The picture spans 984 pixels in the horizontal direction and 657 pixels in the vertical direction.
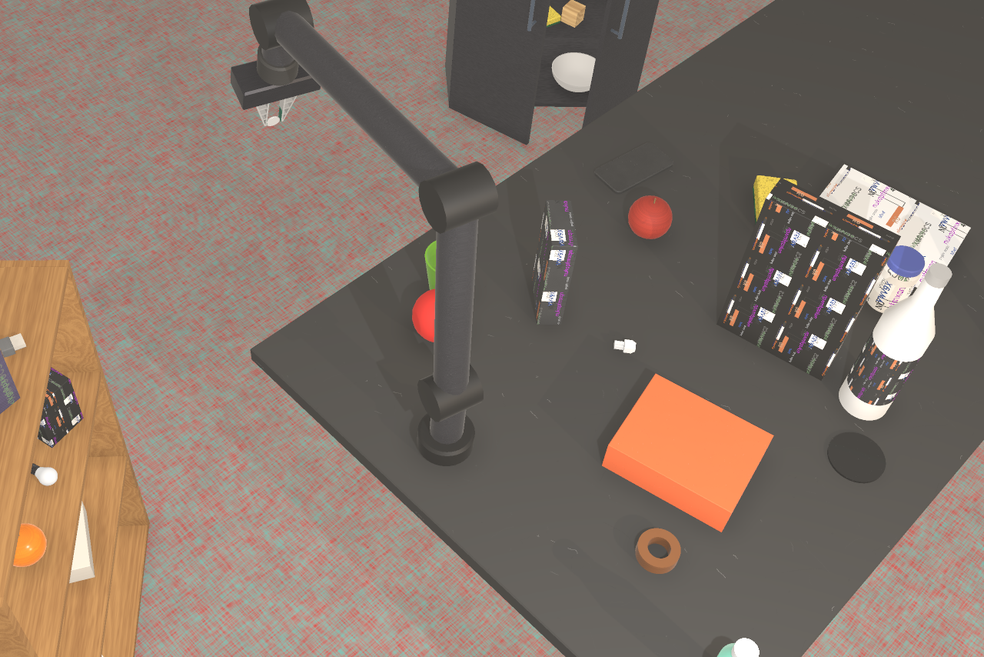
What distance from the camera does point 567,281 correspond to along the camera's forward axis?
1.697 meters

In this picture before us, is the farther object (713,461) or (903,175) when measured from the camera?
(903,175)

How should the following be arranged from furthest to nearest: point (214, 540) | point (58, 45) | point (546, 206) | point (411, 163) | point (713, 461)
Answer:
point (58, 45) > point (214, 540) > point (546, 206) > point (713, 461) > point (411, 163)

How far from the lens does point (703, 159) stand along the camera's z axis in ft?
6.722

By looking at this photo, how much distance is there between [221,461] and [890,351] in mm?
1588

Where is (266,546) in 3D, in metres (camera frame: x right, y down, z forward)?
(-0.497, 0.480, 2.488)

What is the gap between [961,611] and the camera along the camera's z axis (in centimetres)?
253.9

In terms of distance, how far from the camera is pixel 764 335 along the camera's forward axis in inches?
69.36

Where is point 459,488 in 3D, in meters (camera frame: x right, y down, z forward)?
(-0.046, 0.225, 1.581)

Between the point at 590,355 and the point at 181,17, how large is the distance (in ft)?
7.883

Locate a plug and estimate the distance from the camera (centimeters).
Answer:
[625, 345], 174.8 centimeters

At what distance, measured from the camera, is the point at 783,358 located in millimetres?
1770

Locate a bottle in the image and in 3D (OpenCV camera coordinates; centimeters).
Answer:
(893, 349), at (56.5, 3.0, 158.9)

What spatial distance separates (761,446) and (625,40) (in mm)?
1834

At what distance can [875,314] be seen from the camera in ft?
6.078

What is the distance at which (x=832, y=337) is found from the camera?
5.524 ft

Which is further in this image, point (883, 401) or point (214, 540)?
point (214, 540)

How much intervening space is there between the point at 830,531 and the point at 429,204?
0.770 meters

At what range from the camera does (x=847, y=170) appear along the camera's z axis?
2.024m
